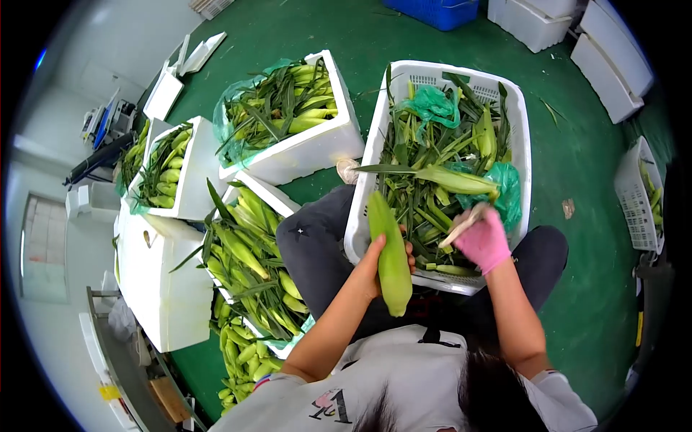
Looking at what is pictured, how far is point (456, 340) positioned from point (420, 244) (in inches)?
13.52

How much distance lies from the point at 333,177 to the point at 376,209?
0.686 meters

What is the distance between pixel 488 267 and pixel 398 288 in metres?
0.179

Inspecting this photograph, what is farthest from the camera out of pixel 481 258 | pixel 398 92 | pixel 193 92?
pixel 193 92

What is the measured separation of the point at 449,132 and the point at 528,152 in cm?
27.2

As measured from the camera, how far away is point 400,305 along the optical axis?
1.195 ft

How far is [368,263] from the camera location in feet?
1.209

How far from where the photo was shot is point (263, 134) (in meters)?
0.786

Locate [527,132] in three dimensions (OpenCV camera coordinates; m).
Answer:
(0.541, -0.235, 0.448)

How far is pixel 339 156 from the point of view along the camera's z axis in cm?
93.6

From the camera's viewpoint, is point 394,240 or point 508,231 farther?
point 508,231

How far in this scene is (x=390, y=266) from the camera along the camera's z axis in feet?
1.198

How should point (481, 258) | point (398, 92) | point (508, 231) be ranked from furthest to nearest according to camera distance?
point (398, 92) → point (508, 231) → point (481, 258)

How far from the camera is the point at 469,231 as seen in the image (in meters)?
0.432

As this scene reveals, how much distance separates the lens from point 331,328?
14.02 inches

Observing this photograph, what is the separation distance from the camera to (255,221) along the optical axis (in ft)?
2.529

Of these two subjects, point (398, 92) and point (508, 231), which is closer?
point (508, 231)

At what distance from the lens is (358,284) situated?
0.376 meters

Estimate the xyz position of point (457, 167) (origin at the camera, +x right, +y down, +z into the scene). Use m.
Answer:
(0.337, -0.132, 0.578)

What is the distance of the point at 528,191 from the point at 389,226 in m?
0.433

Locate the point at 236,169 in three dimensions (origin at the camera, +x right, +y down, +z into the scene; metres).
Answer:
(-0.428, -0.175, 0.807)

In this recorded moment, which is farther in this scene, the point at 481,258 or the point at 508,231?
the point at 508,231

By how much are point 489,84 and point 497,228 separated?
1.749 ft
